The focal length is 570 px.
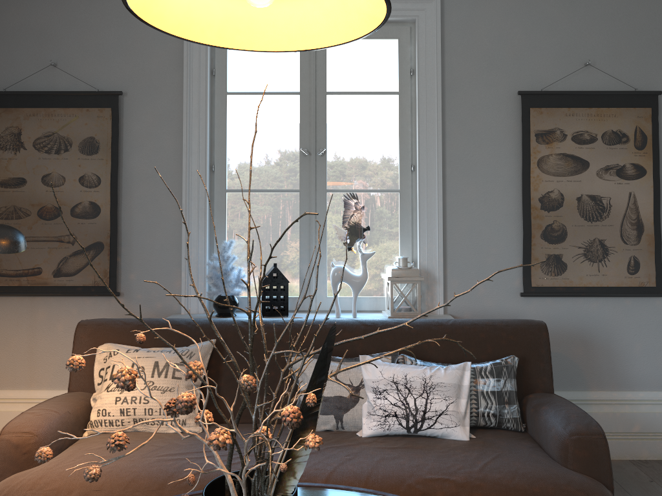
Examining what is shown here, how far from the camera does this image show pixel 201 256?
126 inches

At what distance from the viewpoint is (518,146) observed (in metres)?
3.15

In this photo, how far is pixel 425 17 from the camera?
3129 mm

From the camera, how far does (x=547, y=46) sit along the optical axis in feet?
10.3

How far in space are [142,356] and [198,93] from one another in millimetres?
1498

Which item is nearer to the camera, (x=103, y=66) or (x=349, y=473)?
(x=349, y=473)

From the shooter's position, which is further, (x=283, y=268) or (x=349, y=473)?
(x=283, y=268)

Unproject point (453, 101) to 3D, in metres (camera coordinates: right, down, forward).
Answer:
(0.67, -0.78, 3.15)

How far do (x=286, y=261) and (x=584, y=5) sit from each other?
2.16 m

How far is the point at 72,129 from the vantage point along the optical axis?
3164mm

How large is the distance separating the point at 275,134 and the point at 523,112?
137cm

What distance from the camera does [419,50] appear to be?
123 inches

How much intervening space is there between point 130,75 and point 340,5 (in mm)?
2324

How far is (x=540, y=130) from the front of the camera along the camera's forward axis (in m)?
3.10

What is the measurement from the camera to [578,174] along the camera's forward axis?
310cm

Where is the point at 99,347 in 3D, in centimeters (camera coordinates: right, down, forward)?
(-102, 46, 253)

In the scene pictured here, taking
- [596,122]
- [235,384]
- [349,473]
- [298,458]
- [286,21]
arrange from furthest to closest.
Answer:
1. [596,122]
2. [235,384]
3. [349,473]
4. [286,21]
5. [298,458]

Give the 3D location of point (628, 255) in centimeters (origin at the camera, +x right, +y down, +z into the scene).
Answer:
(161, 6, 311)

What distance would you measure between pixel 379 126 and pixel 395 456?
5.98ft

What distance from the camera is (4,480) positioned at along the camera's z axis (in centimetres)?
200

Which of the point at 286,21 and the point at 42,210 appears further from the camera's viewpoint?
the point at 42,210

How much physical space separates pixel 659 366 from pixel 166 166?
2.94 m

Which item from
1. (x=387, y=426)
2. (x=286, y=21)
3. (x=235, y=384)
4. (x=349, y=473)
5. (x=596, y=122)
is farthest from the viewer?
(x=596, y=122)
